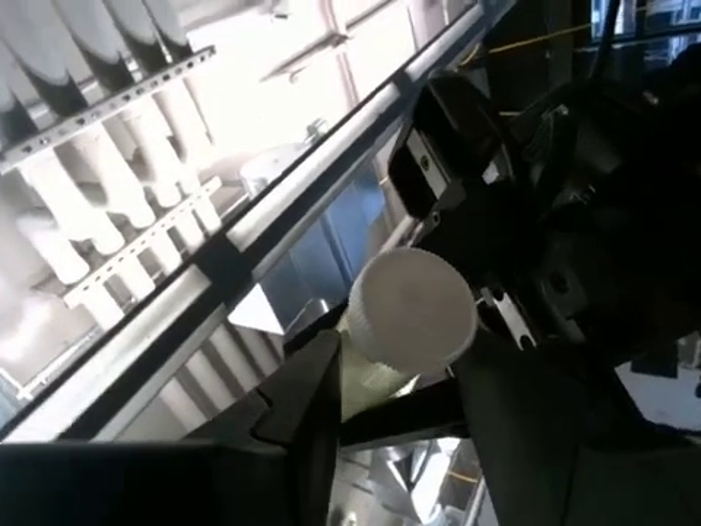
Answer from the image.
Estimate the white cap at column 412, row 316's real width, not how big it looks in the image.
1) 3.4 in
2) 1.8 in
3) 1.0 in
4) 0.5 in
3

